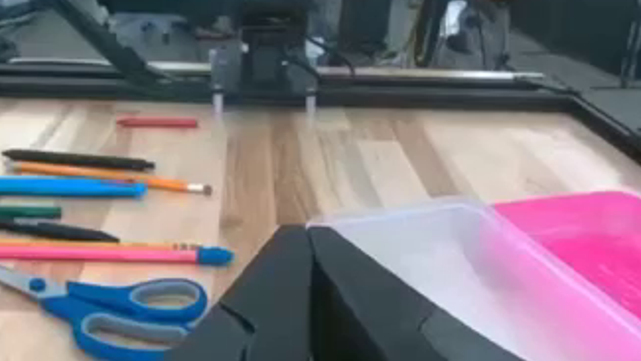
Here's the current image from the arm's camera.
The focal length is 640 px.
measured depth of pixel (438, 150): 653 mm
depth gap pixel (549, 123) vs pixel (156, 360): 423 mm
sensor-to-pixel (70, 103) distance: 707 mm
pixel (127, 231) depth estimate: 463 mm
pixel (48, 10) z distance from camera: 770 mm
distance pixel (156, 360) to pixel (549, 123): 566 mm
pixel (403, 300) depth from viewpoint: 79 mm
pixel (438, 150) → pixel (70, 103) length: 410 mm
